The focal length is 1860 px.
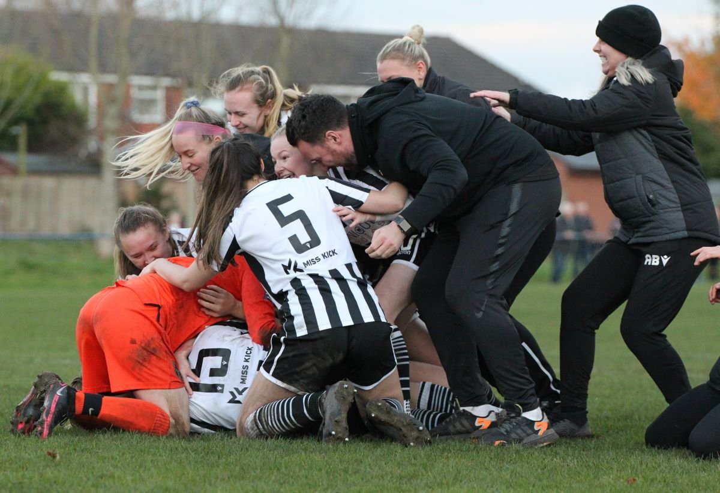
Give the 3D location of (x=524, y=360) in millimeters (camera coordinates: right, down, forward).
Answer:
(898, 621, 10141)

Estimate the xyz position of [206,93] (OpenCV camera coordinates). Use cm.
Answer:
(-471, -466, 5691)

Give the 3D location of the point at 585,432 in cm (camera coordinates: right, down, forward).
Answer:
(126, 104, 1044)

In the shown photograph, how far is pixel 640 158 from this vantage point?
9.82 meters

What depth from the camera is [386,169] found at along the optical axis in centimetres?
966

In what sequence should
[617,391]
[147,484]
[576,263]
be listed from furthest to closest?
[576,263] → [617,391] → [147,484]

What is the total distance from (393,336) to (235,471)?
305 cm

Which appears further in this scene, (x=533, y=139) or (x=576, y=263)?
(x=576, y=263)

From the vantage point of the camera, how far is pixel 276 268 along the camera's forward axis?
9305 millimetres

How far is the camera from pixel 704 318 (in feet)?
94.3

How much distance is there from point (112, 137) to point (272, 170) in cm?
4471

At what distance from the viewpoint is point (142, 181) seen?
61.8 m

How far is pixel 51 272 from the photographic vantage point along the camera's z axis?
4072 cm

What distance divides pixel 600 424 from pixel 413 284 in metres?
1.79

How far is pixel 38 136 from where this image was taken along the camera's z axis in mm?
69000

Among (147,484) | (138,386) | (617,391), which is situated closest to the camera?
(147,484)

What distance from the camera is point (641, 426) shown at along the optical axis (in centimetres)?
1120

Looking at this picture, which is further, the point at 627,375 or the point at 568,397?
the point at 627,375

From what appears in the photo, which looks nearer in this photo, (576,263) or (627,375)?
(627,375)

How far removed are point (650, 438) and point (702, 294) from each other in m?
29.8

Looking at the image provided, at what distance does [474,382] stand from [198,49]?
153 ft

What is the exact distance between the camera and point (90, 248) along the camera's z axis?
48.5 meters

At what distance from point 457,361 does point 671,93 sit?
72.9 inches
